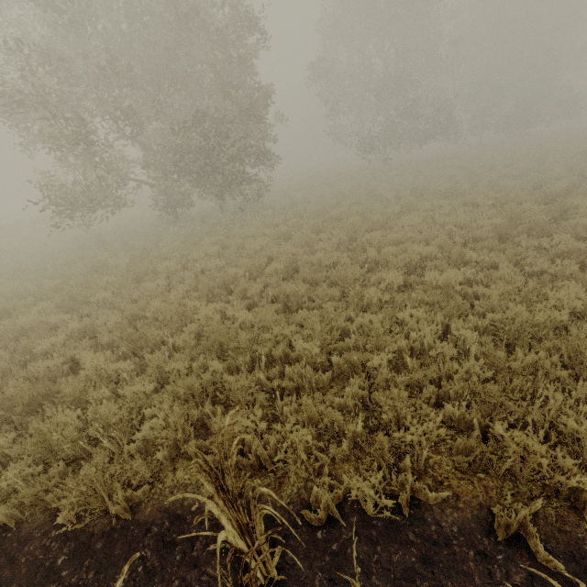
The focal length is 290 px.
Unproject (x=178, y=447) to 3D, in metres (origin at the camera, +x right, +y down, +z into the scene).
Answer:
(-1.63, 2.17, 4.15)

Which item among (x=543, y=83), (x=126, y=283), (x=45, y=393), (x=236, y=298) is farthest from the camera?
(x=543, y=83)

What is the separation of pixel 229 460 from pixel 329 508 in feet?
5.01

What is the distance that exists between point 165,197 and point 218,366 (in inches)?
662

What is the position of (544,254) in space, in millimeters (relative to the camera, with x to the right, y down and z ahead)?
(6420, -998, 7512)

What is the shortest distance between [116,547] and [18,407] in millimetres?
2963

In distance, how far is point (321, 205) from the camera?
1697 centimetres

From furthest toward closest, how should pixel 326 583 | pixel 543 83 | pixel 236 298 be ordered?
pixel 543 83
pixel 236 298
pixel 326 583

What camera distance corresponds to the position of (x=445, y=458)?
3.45 meters

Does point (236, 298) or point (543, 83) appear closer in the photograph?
point (236, 298)

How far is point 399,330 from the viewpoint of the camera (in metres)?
5.48

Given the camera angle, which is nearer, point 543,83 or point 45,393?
point 45,393

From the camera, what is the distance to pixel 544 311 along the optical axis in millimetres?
5156

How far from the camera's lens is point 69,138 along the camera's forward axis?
12.9 m

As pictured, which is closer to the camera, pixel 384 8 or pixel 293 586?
pixel 293 586

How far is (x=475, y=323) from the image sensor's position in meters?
5.11

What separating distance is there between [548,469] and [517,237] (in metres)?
7.72

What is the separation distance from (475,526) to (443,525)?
0.96 feet

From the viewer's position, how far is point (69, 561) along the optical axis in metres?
3.13

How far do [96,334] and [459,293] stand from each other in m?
8.55

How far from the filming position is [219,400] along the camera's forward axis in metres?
4.91
